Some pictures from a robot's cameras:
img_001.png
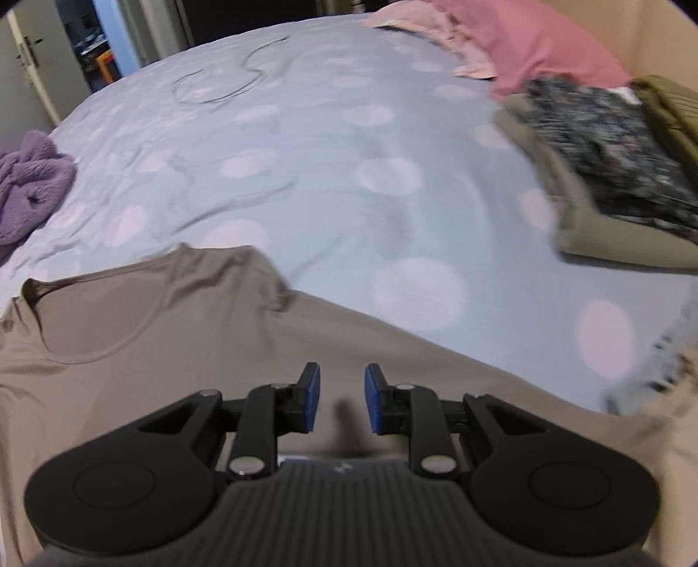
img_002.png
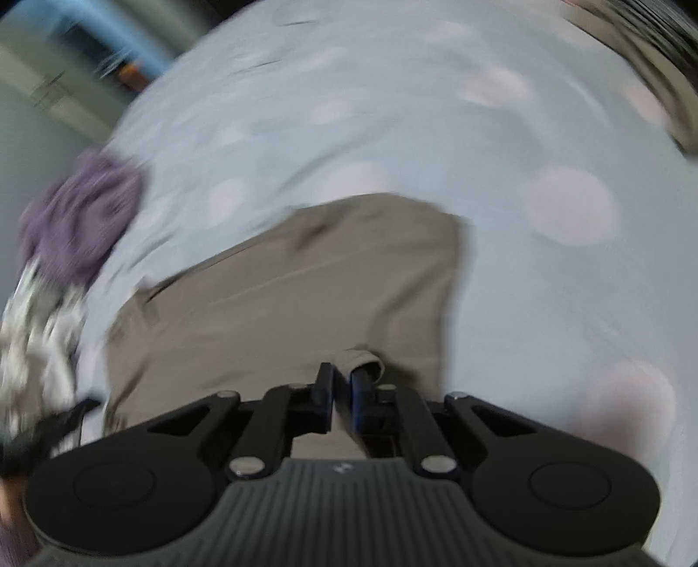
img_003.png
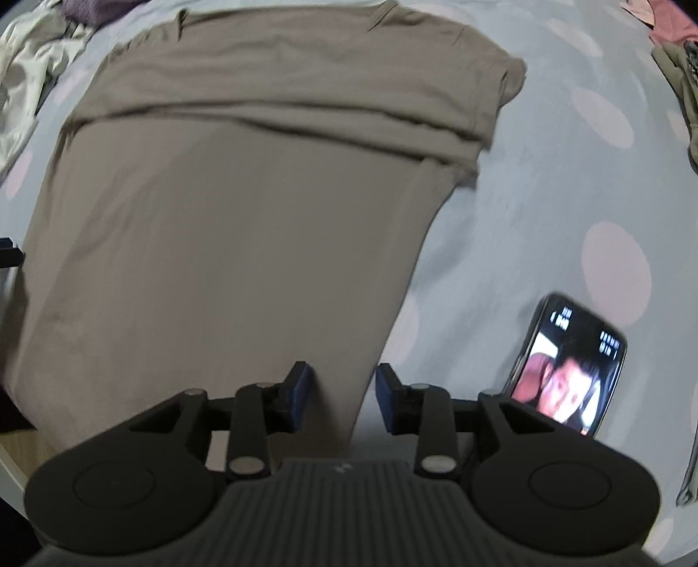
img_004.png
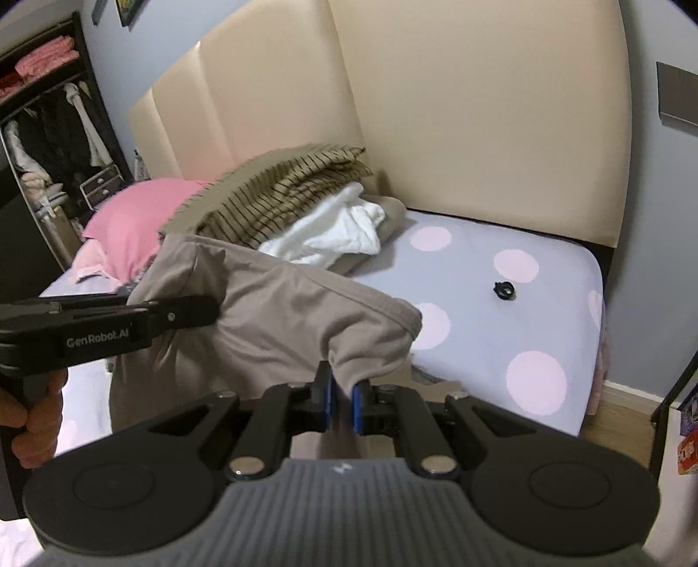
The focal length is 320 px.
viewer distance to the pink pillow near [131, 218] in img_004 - 71.6cm
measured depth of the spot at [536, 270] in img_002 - 19.0cm
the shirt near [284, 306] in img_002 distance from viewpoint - 26.3cm
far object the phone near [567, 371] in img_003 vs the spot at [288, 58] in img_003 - the spot at [288, 58] in img_003
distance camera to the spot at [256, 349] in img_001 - 23.6cm
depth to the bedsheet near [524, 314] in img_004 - 38.6cm
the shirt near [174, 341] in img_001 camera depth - 24.8cm
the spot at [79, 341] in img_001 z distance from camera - 25.6cm
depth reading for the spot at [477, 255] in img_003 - 17.7cm
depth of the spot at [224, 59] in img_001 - 75.6cm
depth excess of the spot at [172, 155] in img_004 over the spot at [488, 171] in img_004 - 69.6cm
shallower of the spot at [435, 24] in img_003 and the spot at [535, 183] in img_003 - the spot at [535, 183] in img_003
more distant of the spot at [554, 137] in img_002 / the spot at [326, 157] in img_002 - the spot at [326, 157] in img_002
